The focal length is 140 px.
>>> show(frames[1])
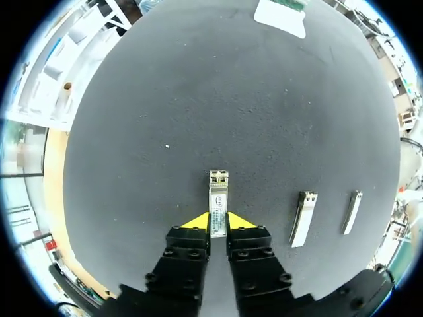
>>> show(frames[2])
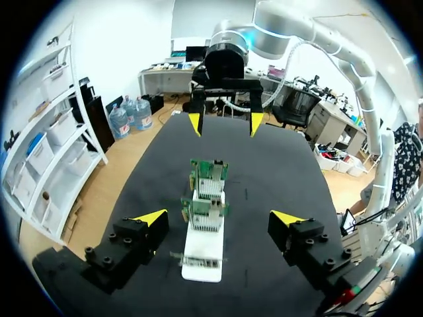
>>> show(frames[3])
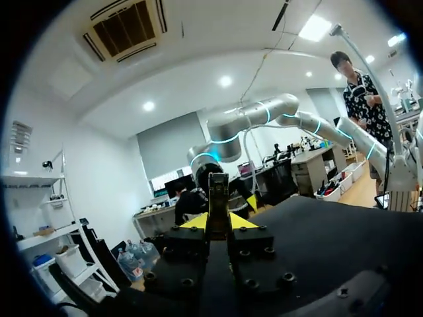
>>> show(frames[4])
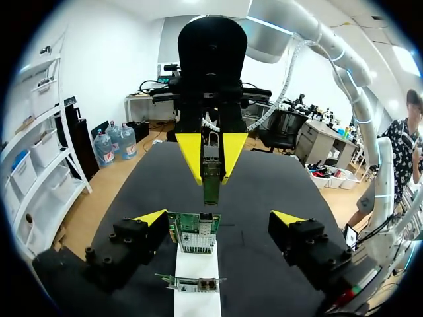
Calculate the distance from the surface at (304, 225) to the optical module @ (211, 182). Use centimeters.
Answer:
Around 7.7cm
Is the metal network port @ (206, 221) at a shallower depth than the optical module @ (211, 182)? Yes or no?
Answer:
No
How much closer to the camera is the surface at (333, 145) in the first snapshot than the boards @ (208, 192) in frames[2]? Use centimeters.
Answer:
17.7cm
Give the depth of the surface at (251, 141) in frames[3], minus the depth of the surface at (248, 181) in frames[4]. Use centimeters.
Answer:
279.1cm
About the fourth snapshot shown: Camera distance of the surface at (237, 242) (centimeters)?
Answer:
Around 26.6cm
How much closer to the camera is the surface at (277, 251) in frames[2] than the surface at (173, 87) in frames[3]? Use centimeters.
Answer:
175.8cm
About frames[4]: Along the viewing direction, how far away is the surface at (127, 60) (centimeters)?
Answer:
Around 164.7cm
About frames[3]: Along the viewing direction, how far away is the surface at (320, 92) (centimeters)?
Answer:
Around 352.1cm
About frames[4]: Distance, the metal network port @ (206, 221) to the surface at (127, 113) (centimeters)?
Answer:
Around 294.4cm
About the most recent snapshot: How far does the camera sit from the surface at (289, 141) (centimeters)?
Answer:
Around 169.0cm
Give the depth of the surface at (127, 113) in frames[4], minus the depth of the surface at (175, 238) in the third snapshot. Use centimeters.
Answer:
217.2cm
